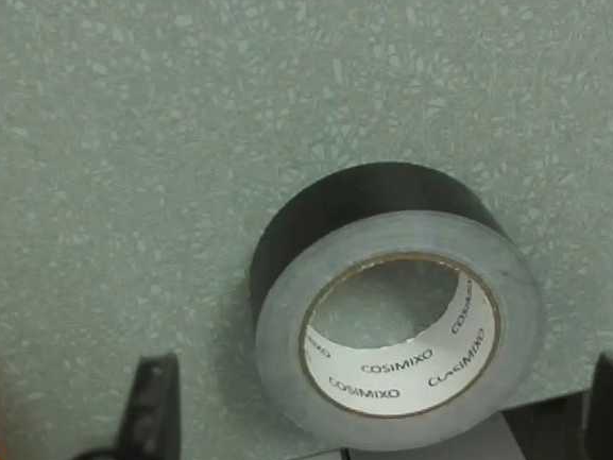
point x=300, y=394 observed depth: 32.8 centimeters
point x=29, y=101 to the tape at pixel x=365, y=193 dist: 14.1 centimeters
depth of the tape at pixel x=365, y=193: 31.5 centimeters
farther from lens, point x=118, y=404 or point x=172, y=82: Point x=118, y=404
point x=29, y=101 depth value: 31.2 centimeters
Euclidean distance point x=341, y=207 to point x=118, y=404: 16.3 centimeters
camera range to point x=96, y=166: 32.7 centimeters
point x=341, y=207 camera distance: 31.1 centimeters
